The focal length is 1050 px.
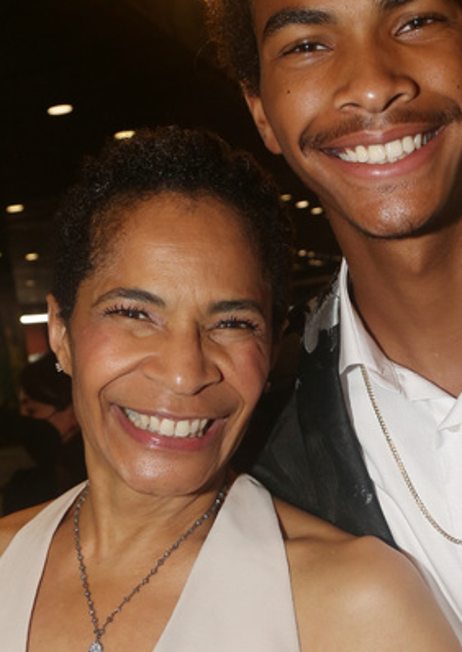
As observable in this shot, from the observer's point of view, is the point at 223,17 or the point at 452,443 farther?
the point at 223,17

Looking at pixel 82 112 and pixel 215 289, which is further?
pixel 82 112

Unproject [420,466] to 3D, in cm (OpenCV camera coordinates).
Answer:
(28, 21, 153)

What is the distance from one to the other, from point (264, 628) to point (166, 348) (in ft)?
1.34

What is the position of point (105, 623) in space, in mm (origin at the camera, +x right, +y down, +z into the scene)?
(-181, 427, 1489)

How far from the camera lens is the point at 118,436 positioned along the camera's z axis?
149 centimetres

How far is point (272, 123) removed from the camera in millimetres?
1744

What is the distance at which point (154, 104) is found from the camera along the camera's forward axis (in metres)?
7.55

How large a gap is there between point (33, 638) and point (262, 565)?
37 centimetres

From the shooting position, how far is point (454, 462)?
1481mm

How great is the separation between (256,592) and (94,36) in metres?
5.26

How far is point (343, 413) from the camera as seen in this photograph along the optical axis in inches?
61.3

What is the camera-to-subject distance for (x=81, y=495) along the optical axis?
1705 millimetres

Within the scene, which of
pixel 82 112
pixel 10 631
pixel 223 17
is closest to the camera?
pixel 10 631

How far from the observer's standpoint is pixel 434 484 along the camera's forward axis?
4.95 ft

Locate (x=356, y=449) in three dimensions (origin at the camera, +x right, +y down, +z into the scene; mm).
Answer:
(183, 181, 1519)

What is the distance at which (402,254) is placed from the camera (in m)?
1.53

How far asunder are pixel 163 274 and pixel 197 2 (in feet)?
21.8

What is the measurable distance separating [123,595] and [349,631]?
387 millimetres

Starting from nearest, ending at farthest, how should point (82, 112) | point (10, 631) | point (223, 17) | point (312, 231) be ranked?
point (10, 631), point (223, 17), point (82, 112), point (312, 231)

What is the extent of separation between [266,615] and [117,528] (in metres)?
0.33

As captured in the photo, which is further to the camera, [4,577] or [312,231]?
[312,231]

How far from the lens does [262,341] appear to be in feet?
5.05
